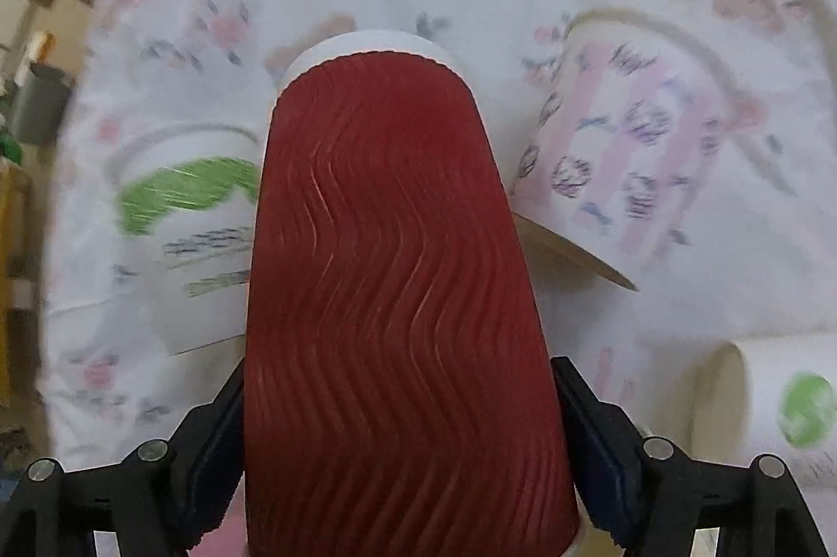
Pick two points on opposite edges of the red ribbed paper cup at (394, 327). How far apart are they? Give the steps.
True span ≈ 6.1 cm
Opposite edges: (247, 327), (540, 327)
Apparent span = 540 - 247 = 293 px
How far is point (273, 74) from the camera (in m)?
0.20
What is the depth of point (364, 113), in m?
0.09
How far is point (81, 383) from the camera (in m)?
0.21
